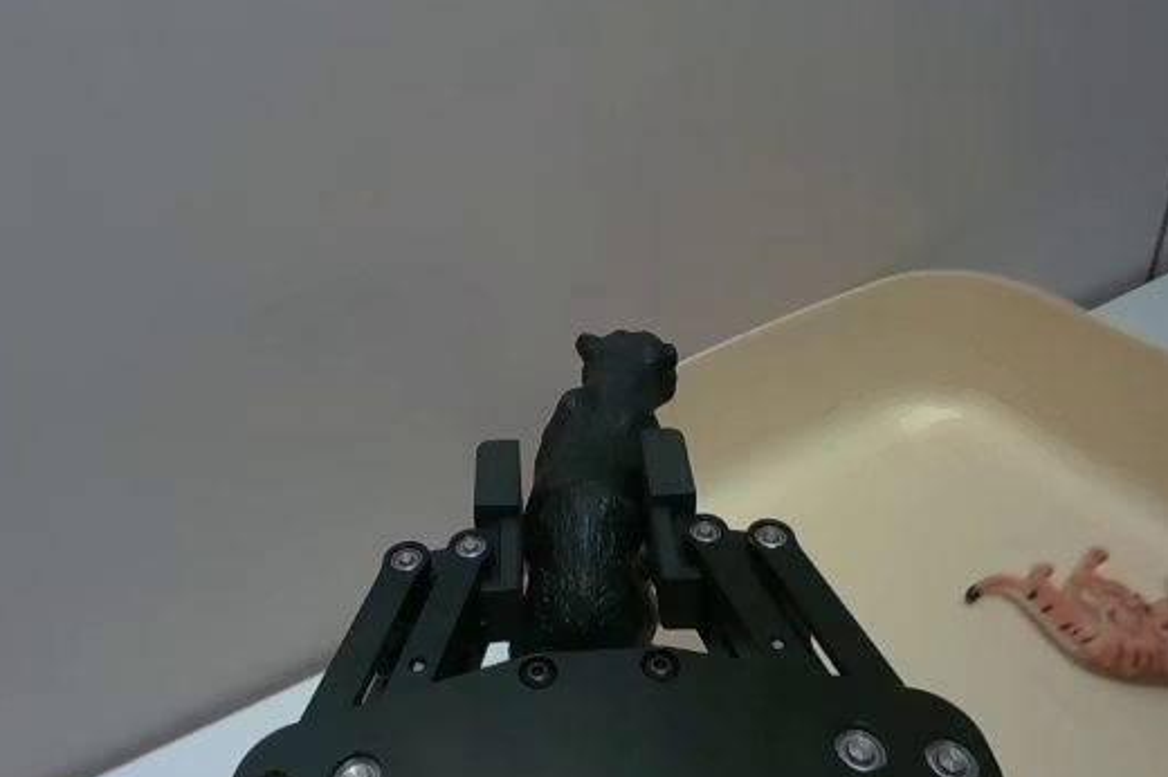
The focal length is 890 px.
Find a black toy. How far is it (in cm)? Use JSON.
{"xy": [600, 488], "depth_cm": 16.3}
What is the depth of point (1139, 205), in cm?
52.0
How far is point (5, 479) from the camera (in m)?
0.271
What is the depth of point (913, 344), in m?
0.447
